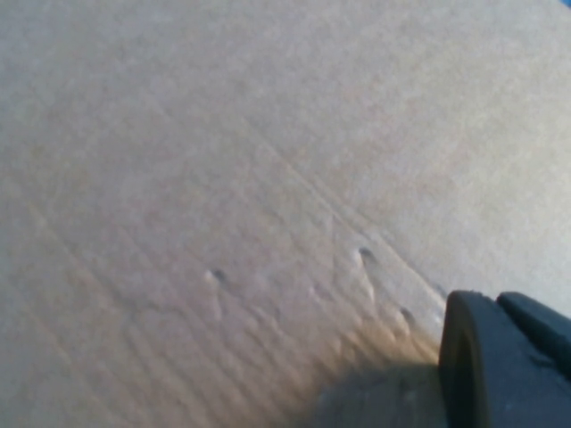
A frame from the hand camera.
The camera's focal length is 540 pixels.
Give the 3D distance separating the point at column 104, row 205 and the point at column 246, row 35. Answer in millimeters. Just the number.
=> 86
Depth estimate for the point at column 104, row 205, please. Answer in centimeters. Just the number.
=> 12.8
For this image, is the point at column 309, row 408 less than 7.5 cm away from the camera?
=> No.
